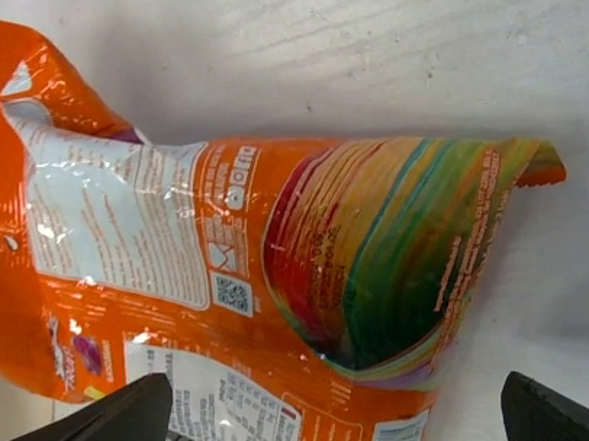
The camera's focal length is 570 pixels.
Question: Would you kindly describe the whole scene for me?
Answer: A shiny, crumpled orange packet lies on a pale, slightly marked surface. It has white panels of small print and a rounded patch of multicoloured stripes. Two dark gripper tips are visible at the lower edge of the view.

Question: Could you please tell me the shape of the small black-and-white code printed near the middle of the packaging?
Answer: It is square.

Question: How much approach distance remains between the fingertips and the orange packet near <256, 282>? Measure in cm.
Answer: 1.2

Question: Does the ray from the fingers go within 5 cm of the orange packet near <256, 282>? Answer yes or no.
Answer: yes

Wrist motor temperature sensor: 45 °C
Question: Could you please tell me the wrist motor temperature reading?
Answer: It reads 45 °C.

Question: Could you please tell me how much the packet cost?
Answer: Sorry, the photo can't tell me that.

